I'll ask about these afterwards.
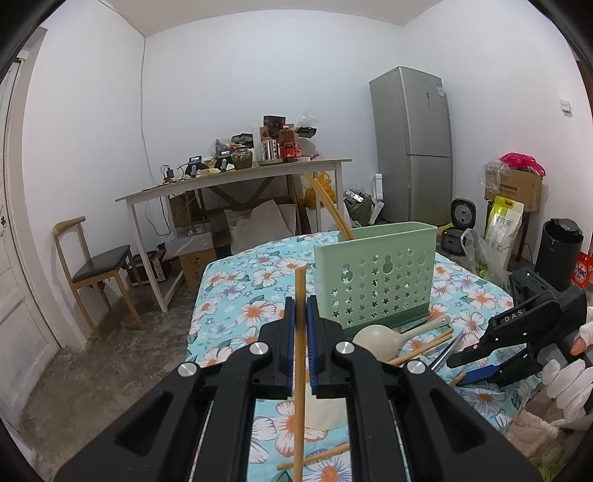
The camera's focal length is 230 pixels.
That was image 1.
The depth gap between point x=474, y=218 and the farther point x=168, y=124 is 0.5 m.
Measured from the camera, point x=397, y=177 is 2.0 m away.
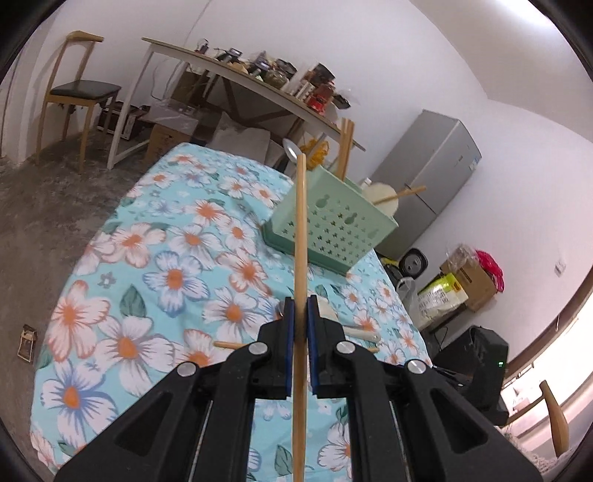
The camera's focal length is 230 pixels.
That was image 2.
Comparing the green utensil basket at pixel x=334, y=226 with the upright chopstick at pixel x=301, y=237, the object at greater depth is the green utensil basket.
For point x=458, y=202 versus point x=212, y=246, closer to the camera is point x=212, y=246.
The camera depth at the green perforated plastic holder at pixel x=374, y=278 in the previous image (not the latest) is 0.3 m.
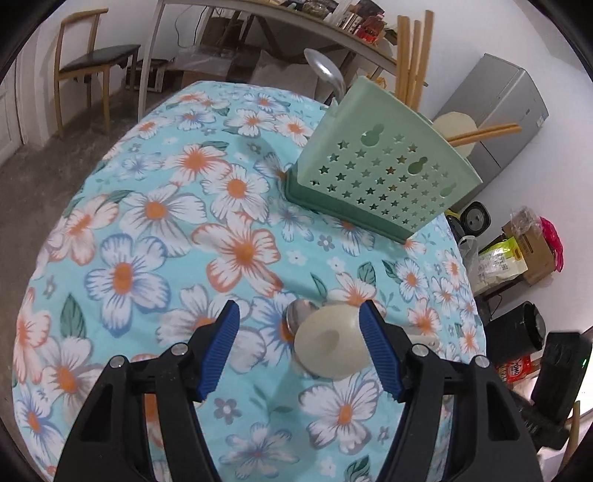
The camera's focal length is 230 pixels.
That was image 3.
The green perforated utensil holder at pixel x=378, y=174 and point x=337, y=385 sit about 0.2 m from each other.
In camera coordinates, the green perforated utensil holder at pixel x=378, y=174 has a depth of 0.2 m.
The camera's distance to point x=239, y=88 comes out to 0.3 m.
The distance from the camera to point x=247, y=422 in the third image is 0.1 m.
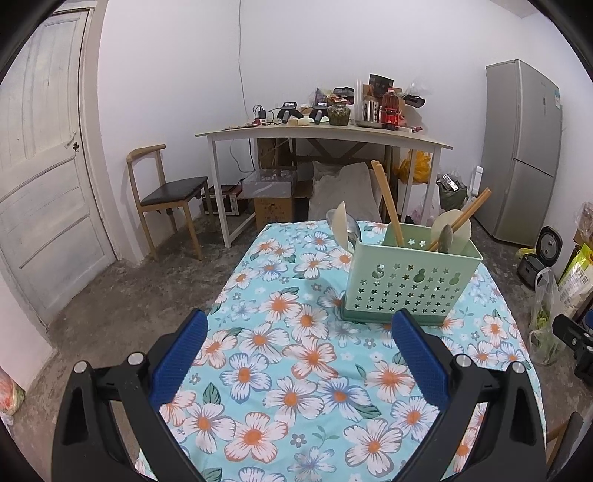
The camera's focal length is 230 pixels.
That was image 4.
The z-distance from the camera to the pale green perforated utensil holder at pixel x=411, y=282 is 0.3 m.
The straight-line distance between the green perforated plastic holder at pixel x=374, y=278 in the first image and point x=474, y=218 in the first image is 1.8 m.
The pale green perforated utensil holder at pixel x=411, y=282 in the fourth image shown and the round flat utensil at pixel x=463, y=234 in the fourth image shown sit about 0.1 m from each other.
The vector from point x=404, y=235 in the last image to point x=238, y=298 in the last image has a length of 0.3 m.
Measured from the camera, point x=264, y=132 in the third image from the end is 1.4 m away.
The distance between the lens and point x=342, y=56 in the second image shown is 1.6 m.
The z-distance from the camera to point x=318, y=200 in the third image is 0.2 m.
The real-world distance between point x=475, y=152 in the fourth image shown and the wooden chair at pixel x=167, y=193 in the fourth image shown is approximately 2.6 m.
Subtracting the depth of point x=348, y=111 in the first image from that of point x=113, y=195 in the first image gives -0.7 m.
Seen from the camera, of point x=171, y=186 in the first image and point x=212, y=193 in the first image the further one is point x=212, y=193 in the first image.
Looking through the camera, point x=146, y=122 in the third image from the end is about 1.3 m away.
